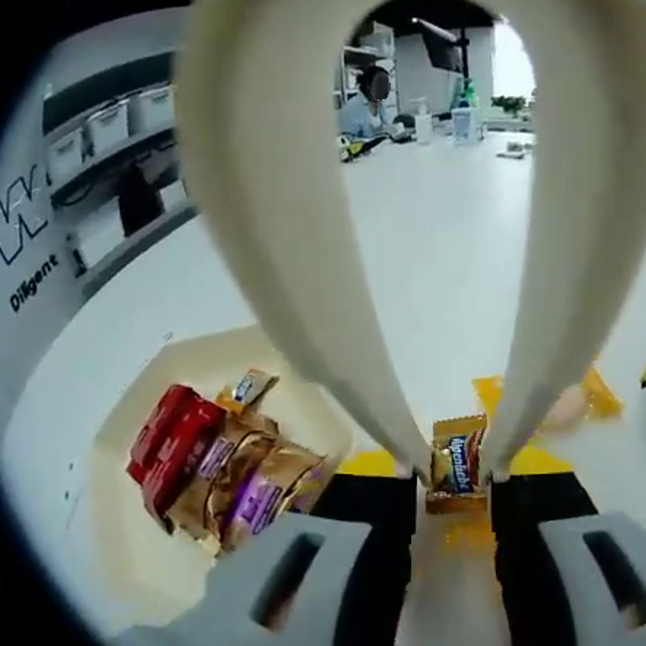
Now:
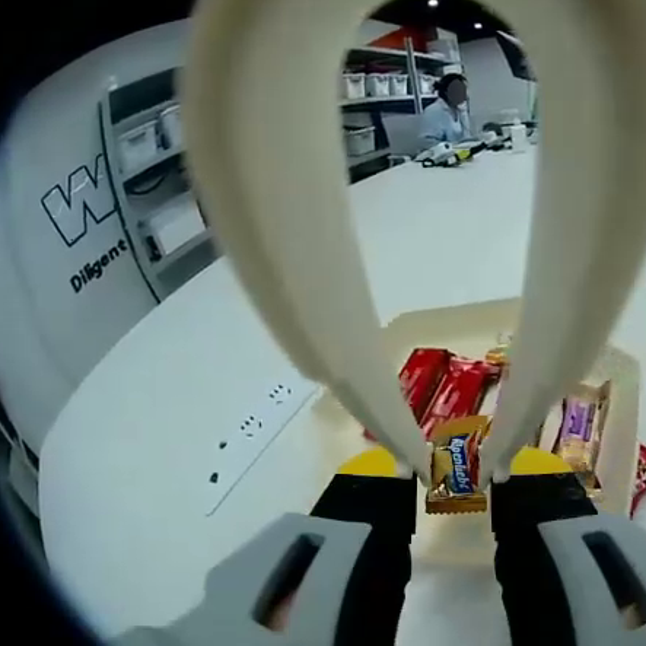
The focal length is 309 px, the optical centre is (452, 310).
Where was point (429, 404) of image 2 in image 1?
[158, 451]
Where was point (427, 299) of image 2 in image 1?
[223, 322]
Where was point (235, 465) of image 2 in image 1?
out of view
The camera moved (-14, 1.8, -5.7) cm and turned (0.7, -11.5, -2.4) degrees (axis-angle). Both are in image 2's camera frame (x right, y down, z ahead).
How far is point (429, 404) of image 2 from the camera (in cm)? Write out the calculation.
In image 1: (158, 451)
Lens distortion: too large to triangulate
Estimated depth ≈ 19.2 cm
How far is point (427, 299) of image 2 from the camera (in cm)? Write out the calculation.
In image 1: (223, 322)
Lens distortion: too large to triangulate
Estimated depth ≈ 32.7 cm
